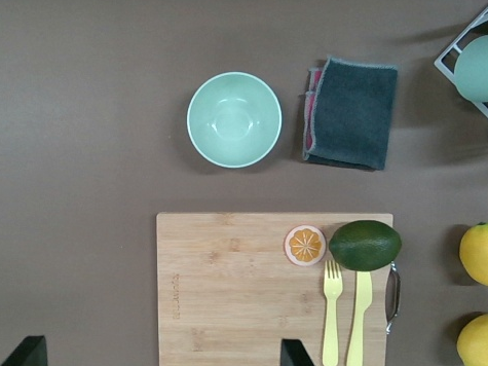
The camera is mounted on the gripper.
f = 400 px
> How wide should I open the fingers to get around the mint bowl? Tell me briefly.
Something like 11.9 centimetres.
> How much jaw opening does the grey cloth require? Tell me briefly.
11.5 centimetres wide.
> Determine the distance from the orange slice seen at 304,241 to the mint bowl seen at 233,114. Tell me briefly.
My estimate is 19.9 centimetres.
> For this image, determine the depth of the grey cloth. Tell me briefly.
The grey cloth sits about 52.9 centimetres away.
